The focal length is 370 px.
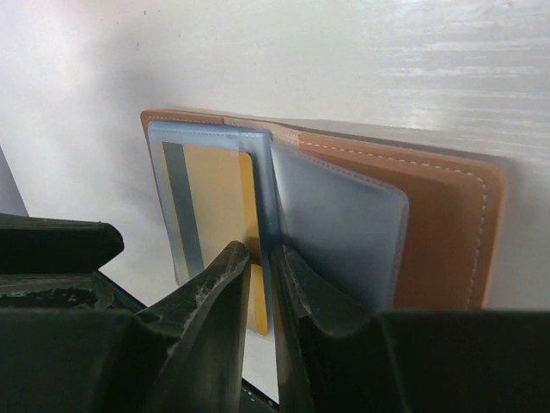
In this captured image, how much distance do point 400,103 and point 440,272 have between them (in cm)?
4.6

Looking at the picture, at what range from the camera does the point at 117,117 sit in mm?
216

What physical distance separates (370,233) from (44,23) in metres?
0.258

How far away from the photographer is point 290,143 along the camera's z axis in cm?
12.1

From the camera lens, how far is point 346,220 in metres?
0.114

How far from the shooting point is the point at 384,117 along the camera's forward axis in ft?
0.332

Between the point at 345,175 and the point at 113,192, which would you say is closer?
the point at 345,175

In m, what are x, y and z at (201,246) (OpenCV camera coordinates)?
(-0.035, 0.019, 0.175)

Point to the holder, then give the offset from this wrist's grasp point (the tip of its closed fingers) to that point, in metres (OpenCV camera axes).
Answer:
(439, 216), offset (0.047, -0.015, -0.055)

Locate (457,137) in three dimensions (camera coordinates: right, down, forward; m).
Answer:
(0.044, -0.017, 0.090)

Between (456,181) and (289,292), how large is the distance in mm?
49

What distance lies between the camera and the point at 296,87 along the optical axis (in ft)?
0.387

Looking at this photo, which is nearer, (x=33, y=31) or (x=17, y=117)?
(x=33, y=31)

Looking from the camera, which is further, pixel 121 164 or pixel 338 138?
pixel 121 164

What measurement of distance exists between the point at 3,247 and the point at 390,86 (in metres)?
0.171

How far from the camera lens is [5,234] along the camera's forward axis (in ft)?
0.519

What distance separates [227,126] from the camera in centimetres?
14.0

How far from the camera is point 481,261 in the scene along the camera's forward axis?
92 mm
